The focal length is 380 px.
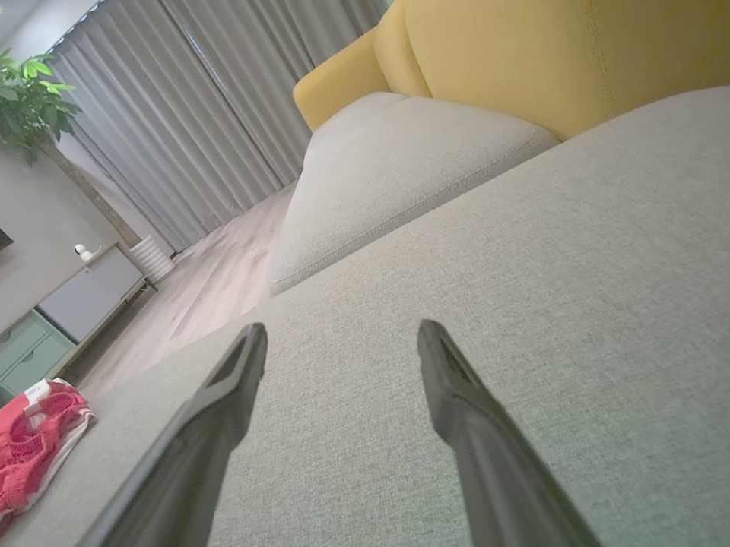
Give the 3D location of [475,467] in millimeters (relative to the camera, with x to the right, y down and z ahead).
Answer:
(20, 36, 67)

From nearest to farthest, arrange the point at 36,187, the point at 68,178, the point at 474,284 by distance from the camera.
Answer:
the point at 474,284, the point at 36,187, the point at 68,178

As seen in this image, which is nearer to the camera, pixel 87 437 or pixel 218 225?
pixel 87 437

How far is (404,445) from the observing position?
7.83 inches

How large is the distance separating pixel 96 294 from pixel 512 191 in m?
2.812

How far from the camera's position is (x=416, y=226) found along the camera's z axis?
43.7 centimetres

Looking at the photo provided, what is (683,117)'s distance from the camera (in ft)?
1.148

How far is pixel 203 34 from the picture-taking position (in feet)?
10.462

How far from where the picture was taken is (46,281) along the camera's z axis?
97.62 inches

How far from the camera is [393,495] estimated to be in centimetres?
18.1

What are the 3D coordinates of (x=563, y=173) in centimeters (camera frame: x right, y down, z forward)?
(18.0, -9.1, 36.2)

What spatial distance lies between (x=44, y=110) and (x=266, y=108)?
5.639 ft

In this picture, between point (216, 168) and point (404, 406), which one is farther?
point (216, 168)

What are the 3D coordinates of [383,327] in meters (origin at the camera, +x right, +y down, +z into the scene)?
(0.014, 0.042, 0.288)

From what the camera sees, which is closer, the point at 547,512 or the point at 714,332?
the point at 547,512

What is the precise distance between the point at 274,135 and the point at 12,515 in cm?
362.5

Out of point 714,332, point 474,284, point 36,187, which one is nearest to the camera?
point 714,332

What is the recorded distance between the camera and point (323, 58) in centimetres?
334.8

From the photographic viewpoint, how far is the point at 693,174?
270 millimetres

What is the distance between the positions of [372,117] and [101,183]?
3.268 meters

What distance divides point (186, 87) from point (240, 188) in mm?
979

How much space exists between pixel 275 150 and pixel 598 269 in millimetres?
3745

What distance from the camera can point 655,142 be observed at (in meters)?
0.333
